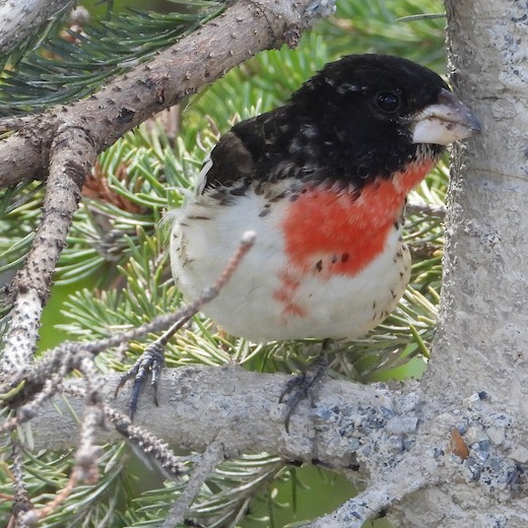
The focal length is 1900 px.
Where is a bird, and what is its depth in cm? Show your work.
Location: (314, 210)
Endpoints: (131, 411), (423, 68)
Span in the image = sqrt((423 - 131)^2 + (411 - 68)^2) = 450 px
True span: about 14.9 cm
Distance = focal length * true span / span in the image = 1900 * 14.9 / 450 = 62.9 cm
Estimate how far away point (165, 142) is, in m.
0.725
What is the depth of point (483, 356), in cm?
54.2
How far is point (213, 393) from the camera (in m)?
0.545
